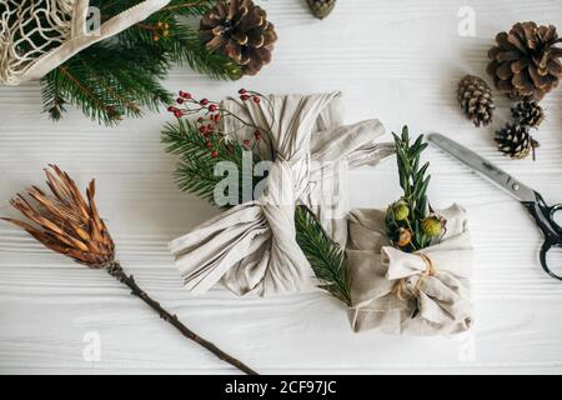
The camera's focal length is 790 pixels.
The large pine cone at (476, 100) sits 759 mm from the camera.
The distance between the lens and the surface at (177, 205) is 786 mm.
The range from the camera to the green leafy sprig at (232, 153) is 717 mm.
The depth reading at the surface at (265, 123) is 722 mm.
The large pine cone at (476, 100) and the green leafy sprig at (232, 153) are 240 mm apart.
